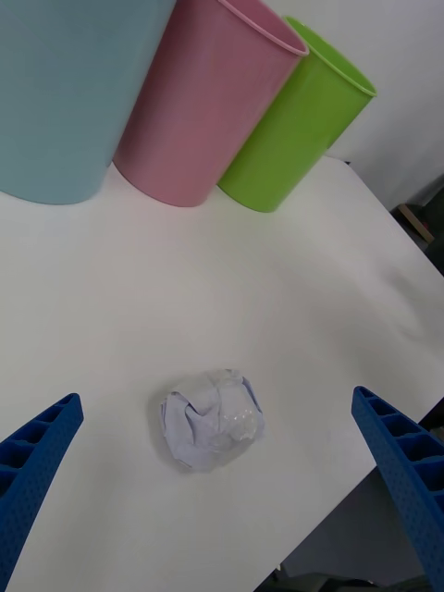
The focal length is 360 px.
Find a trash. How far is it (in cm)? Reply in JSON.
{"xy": [213, 420], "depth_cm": 25.4}
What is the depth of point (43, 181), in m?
0.35
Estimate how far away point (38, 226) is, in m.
0.36
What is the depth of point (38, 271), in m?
0.33
